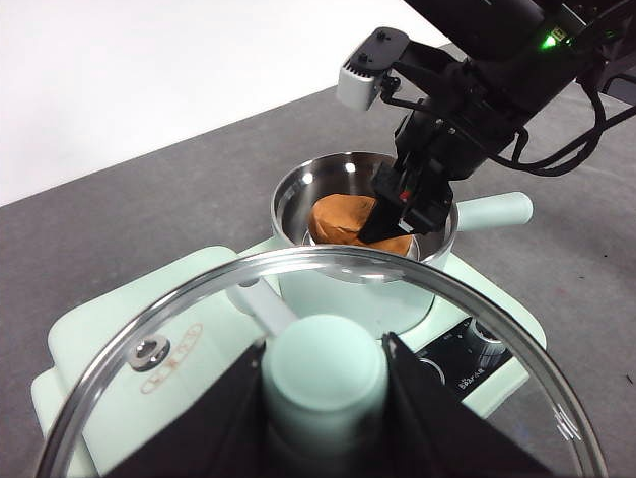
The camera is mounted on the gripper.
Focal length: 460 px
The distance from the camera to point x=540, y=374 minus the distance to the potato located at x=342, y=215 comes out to -10 inches.
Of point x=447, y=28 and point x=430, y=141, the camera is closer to point x=447, y=28.
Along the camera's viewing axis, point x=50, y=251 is 22 inches out.
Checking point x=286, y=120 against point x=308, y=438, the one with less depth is point x=308, y=438.
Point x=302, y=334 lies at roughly 4 inches from the camera.
